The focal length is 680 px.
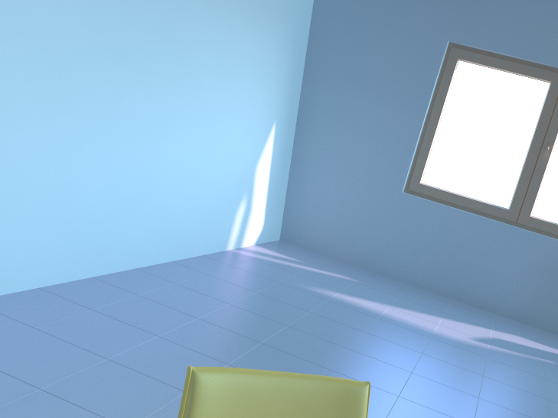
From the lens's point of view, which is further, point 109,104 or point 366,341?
point 366,341

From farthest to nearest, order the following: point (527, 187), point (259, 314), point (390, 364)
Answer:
point (527, 187), point (259, 314), point (390, 364)

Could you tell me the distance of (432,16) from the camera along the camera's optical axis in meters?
5.39

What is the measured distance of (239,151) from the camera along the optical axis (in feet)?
15.8

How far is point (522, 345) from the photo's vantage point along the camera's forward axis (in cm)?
458

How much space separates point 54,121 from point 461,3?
3.55 metres

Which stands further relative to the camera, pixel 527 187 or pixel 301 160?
pixel 301 160

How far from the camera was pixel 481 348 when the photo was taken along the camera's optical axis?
14.0 feet

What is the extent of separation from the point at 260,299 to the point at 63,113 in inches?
62.8

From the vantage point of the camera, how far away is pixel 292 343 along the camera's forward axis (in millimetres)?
3420

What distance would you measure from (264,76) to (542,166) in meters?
2.27

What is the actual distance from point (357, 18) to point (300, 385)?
191 inches

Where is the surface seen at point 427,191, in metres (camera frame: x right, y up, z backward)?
(1.22, 0.15, -5.53)

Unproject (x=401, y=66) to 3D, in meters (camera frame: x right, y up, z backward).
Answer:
(1.00, 1.16, -5.50)

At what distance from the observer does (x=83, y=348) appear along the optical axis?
8.97ft

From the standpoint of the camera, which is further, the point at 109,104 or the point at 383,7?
the point at 383,7

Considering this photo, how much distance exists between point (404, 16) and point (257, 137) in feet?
5.28

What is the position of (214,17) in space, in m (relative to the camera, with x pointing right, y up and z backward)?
(-0.38, 1.15, -4.13)

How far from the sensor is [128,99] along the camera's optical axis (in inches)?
136

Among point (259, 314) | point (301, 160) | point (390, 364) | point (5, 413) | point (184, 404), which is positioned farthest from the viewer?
point (301, 160)

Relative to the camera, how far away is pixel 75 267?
137 inches

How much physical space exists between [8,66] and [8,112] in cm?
19

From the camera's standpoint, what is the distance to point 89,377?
2.50 meters
